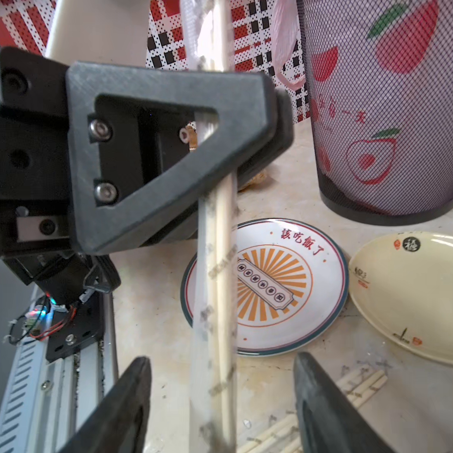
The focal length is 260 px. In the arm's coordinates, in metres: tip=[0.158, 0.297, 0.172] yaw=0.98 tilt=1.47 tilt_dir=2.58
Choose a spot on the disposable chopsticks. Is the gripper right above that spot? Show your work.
Disposable chopsticks: at (220, 282)
Where the gripper would land: (220, 377)
Offset right in the image: about 0.008 m
Offset up in the image: about 0.009 m
Image right, in the arm's axes = (cos(yaw), sin(yaw)) = (cos(0.98), sin(0.98)) = (0.557, 0.830)
Image up, in the arm's axes = (-sin(yaw), cos(yaw)) = (-0.830, 0.557)
Move = offset right * image right + offset up * image up = 0.008 * (0.557, 0.830) + 0.009 * (-0.830, 0.557) = (-0.003, 0.012) m
New position = tip + move = (0.158, 0.297) + (-0.003, 0.012) = (0.155, 0.309) m
Length of the move = sqrt((-0.003)^2 + 0.012^2) = 0.012 m
Lined up (within 0.02 m)? 0.012 < 0.02, so yes
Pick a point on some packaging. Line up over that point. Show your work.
Packaging: at (200, 321)
Where the gripper would land: (220, 377)
Offset right in the image: about -0.001 m
Offset up in the image: about 0.004 m
Image right, in the arm's axes = (cos(yaw), sin(yaw)) = (cos(0.98), sin(0.98)) = (0.557, 0.830)
Image up, in the arm's axes = (-sin(yaw), cos(yaw)) = (-0.830, 0.557)
Move = offset right * image right + offset up * image up = -0.001 * (0.557, 0.830) + 0.004 * (-0.830, 0.557) = (-0.004, 0.001) m
New position = tip + move = (0.158, 0.297) + (-0.004, 0.001) = (0.154, 0.298) m
Length of the move = sqrt((-0.004)^2 + 0.001^2) = 0.004 m
Lined up before moving (within 0.02 m)? 0.004 < 0.02, so yes
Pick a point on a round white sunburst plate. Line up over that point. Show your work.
Round white sunburst plate: at (271, 285)
Where the gripper would land: (220, 377)
Offset right in the image: about 0.028 m
Offset up in the image: about 0.185 m
Image right, in the arm's axes = (cos(yaw), sin(yaw)) = (cos(0.98), sin(0.98)) = (0.557, 0.830)
Image up, in the arm's axes = (-sin(yaw), cos(yaw)) = (-0.830, 0.557)
Move = offset right * image right + offset up * image up = 0.028 * (0.557, 0.830) + 0.185 * (-0.830, 0.557) = (-0.138, 0.126) m
New position = tip + move = (0.158, 0.297) + (-0.138, 0.126) = (0.020, 0.423) m
Length of the move = sqrt((-0.138)^2 + 0.126^2) = 0.187 m
Lined up before moving (within 0.02 m)? 0.187 >= 0.02, so no
